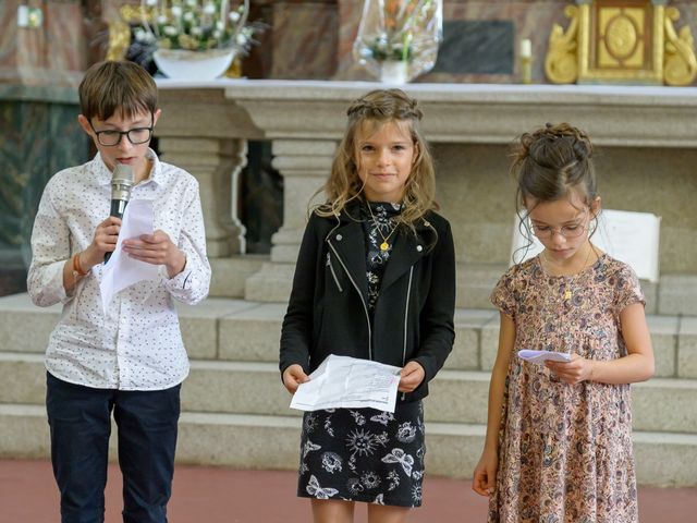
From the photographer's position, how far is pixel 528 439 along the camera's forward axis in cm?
519

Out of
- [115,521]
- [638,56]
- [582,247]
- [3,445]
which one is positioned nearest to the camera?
[582,247]

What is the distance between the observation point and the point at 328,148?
415 inches

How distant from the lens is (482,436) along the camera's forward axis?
866 centimetres

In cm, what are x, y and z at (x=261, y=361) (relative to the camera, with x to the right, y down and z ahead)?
(-36, 41, 953)

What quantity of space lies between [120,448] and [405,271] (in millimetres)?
849

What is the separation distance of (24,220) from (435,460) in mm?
5864

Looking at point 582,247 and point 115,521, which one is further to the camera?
point 115,521

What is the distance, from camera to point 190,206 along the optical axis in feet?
18.4

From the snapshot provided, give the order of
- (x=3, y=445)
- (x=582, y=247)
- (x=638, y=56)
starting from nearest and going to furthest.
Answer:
(x=582, y=247) → (x=3, y=445) → (x=638, y=56)

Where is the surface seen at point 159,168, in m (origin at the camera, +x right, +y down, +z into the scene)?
(-0.46, -0.23, 5.54)

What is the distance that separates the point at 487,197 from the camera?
11.1m

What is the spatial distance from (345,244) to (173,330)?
555 mm

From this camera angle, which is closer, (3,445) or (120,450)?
(120,450)

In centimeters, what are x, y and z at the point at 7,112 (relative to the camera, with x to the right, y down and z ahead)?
(-208, -91, 1399)

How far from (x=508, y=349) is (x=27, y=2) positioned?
9.44 m

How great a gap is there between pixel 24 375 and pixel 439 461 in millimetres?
1860

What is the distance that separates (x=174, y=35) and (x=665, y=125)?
9.58 feet

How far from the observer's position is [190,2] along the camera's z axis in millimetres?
12041

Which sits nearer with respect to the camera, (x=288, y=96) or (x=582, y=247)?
(x=582, y=247)

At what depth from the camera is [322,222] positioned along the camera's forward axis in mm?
5415

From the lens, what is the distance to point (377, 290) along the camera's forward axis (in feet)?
17.6

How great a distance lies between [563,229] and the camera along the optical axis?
16.5ft
